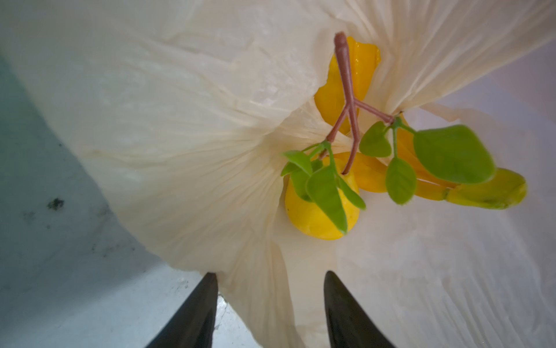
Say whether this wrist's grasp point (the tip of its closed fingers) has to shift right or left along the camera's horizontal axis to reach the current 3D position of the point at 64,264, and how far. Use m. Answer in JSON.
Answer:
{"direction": "left", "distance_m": 0.107}

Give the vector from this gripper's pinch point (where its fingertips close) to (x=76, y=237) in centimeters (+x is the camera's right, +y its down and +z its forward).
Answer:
(-10.4, -1.8, 1.0)

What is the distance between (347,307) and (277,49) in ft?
0.33

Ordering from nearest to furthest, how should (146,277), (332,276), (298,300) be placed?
(332,276)
(146,277)
(298,300)

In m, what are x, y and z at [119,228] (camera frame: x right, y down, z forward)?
(-0.089, 0.031, 0.113)

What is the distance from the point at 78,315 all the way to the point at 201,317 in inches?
3.30

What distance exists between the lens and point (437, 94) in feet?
0.33

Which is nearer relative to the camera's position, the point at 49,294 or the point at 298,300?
the point at 49,294

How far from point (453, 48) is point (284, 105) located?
0.264 ft

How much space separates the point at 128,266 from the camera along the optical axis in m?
0.12

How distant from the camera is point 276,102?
0.10 meters

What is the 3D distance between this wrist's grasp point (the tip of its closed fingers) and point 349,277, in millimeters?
141

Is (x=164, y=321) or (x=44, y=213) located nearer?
(x=44, y=213)

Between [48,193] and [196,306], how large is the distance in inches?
3.86

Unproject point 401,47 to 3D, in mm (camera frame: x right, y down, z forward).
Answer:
(66, -60, 101)

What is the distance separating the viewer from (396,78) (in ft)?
0.34

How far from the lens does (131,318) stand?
0.11 metres

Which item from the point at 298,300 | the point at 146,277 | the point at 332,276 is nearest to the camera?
the point at 332,276

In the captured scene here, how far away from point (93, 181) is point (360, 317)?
0.14 meters

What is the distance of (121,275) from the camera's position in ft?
0.37

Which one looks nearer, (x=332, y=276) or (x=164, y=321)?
(x=332, y=276)

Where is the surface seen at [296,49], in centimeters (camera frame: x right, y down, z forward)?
(1.1, -5.3, 9.1)

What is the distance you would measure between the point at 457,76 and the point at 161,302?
0.657 feet

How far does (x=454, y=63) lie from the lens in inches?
3.63

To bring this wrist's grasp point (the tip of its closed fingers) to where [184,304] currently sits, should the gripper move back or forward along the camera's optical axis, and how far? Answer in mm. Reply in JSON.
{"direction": "back", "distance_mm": 21}

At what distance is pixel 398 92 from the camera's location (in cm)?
10.3

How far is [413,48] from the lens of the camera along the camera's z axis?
0.318 ft
